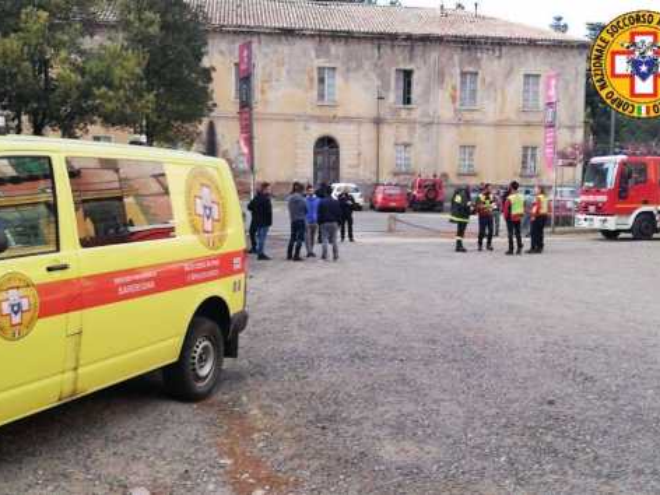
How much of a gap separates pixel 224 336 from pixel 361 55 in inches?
1558

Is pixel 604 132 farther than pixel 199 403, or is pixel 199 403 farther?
pixel 604 132

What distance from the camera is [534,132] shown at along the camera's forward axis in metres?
46.9

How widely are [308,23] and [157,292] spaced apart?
4080 centimetres

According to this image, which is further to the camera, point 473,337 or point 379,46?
point 379,46

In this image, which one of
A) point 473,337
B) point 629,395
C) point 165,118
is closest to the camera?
point 629,395

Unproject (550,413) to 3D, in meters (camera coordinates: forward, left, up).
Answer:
(6.08, -1.64, -1.23)

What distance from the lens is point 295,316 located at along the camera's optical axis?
33.8ft

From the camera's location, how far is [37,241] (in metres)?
4.54

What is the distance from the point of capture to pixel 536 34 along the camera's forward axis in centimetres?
4673

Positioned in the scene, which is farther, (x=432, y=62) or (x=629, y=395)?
(x=432, y=62)

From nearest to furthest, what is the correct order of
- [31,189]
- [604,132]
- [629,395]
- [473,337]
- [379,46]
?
[31,189] → [629,395] → [473,337] → [379,46] → [604,132]

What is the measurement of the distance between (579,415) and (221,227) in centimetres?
310

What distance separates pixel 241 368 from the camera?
7.43 meters

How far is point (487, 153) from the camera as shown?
1833 inches

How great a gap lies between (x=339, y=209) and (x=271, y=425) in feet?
40.7

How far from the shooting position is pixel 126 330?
5.24m

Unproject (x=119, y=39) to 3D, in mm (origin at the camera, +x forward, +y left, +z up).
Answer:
(26019, 6920, 6834)

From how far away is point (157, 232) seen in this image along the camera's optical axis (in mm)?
5607

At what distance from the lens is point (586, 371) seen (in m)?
7.42

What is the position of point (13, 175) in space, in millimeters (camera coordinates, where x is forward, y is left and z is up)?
(4477, 1806, 411)

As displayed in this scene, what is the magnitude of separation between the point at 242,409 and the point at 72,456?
1.54m

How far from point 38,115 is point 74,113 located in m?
1.00
